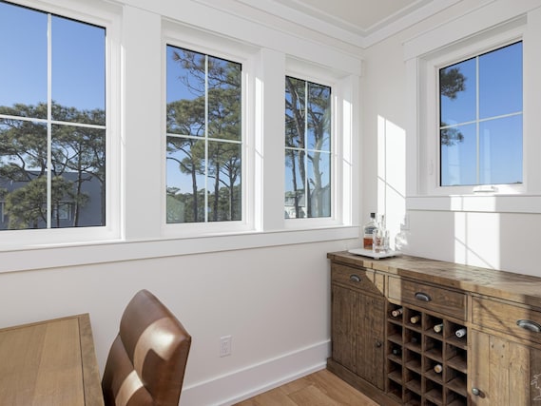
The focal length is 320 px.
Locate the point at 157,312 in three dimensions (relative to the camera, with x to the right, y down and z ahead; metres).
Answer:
(-0.36, 0.35, 1.03)

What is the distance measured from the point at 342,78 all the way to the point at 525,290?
1970mm

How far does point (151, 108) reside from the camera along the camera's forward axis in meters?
1.79

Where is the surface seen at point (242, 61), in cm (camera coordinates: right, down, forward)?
(-19, -97, 219)

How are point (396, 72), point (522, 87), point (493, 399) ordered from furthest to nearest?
1. point (396, 72)
2. point (522, 87)
3. point (493, 399)

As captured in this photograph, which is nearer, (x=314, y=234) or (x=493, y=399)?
(x=493, y=399)

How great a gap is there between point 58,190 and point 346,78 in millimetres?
2185

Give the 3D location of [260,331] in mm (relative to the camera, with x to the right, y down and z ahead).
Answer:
(-63, 869, 2164)

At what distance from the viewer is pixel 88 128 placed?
1739 mm

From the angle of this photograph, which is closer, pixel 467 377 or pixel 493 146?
pixel 467 377

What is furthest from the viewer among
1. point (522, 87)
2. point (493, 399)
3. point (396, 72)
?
point (396, 72)

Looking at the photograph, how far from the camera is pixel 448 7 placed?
6.71 ft

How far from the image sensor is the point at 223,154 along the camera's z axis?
2.16 m

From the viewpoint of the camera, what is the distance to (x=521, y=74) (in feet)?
5.85

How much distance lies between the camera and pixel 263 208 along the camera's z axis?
216 centimetres

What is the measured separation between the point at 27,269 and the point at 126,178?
599 millimetres

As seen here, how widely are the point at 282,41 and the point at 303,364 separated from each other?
2.32 meters

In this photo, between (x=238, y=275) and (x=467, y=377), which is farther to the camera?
(x=238, y=275)

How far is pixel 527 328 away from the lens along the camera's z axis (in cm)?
133

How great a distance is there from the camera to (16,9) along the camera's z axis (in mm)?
1579

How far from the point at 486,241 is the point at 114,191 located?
2150mm

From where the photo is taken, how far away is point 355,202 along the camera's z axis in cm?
262

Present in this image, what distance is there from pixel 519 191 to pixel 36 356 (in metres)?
2.40
